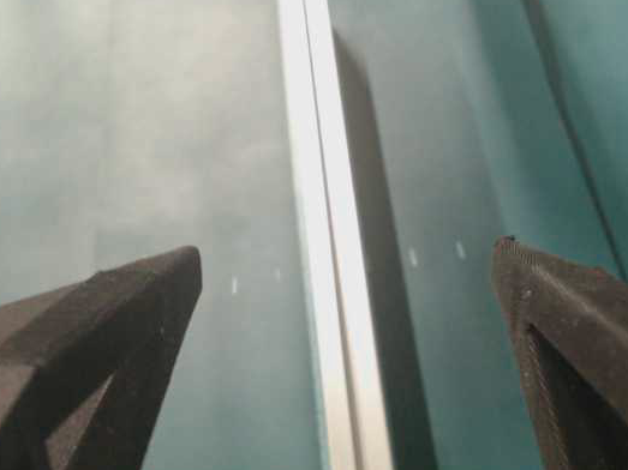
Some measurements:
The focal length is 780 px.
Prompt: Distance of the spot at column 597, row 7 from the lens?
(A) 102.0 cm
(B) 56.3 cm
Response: (B) 56.3 cm

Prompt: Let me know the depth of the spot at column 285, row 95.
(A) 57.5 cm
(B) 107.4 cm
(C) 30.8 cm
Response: (A) 57.5 cm

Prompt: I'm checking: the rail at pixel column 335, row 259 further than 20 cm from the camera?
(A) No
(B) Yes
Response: (B) Yes

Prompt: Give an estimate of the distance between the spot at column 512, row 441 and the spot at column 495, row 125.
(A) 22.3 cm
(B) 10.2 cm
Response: (A) 22.3 cm

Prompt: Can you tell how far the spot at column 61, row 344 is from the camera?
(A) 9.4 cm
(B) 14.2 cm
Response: (A) 9.4 cm

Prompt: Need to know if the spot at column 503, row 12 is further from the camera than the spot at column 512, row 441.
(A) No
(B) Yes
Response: (B) Yes

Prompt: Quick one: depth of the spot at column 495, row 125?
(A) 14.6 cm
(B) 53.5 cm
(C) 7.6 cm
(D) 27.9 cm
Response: (B) 53.5 cm

